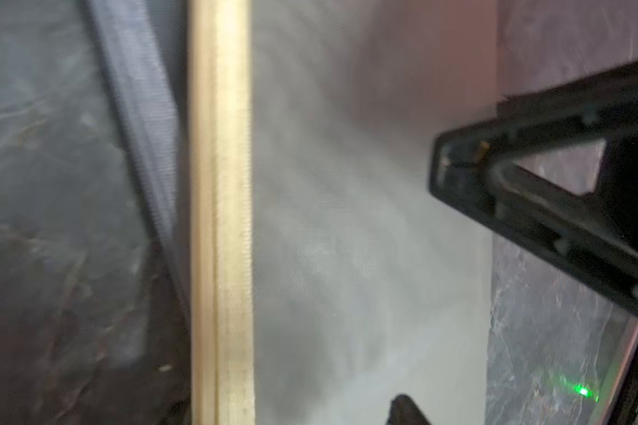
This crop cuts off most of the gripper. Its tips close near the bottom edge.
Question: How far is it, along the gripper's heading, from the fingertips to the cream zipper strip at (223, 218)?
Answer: roughly 2.0cm

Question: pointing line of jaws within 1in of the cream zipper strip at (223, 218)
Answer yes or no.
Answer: no

